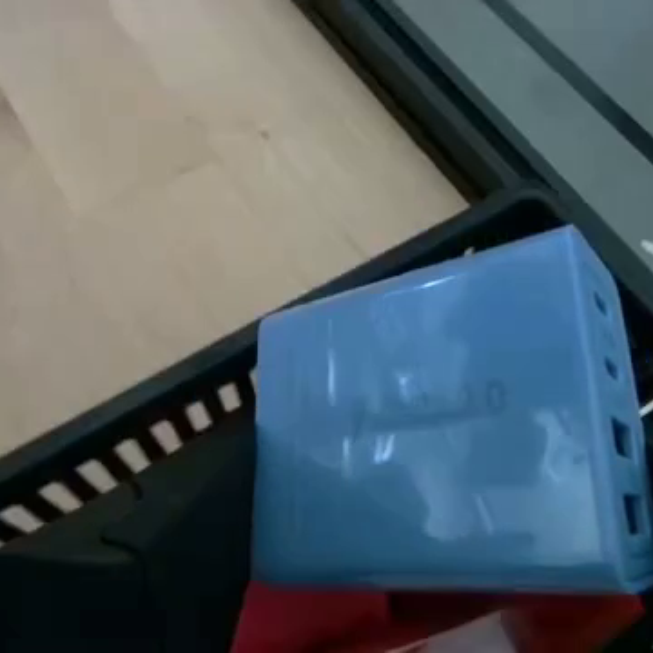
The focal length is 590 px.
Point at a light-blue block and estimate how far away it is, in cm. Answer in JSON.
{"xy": [452, 474], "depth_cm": 7.8}
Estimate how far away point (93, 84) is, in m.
0.198
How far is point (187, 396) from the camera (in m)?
0.107
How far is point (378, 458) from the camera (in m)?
0.083
